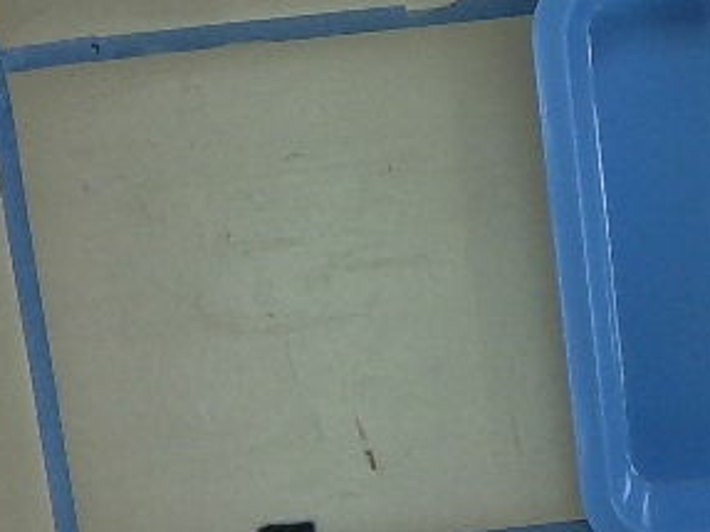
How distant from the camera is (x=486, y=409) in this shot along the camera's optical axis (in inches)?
20.39

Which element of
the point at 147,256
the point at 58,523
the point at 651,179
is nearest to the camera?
the point at 651,179

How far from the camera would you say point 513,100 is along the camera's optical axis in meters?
0.485

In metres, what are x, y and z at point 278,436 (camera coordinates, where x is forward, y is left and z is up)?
(0.532, 0.033, -0.075)

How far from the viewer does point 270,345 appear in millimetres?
523

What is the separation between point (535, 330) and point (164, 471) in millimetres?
177

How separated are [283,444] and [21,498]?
0.119m

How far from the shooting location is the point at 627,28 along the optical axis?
0.469 m

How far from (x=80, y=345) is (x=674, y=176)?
0.884 ft

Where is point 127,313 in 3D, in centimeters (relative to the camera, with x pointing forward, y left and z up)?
(52.7, 9.8, -1.9)

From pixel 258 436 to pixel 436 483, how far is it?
8.2 centimetres

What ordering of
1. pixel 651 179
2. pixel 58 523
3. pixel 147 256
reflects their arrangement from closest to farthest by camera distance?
pixel 651 179, pixel 147 256, pixel 58 523

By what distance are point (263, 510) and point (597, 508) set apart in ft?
0.495

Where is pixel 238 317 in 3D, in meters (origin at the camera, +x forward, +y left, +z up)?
(0.522, 0.050, -0.022)

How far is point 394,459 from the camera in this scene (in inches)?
20.80

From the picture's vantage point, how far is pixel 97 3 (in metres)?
0.497

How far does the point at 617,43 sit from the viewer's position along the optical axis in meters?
0.471

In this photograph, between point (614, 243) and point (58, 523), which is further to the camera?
point (58, 523)

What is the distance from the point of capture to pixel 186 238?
516 mm

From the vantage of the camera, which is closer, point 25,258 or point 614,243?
point 614,243

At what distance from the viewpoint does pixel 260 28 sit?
49.1cm

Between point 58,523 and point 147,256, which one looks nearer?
point 147,256

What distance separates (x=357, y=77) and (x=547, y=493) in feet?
0.671
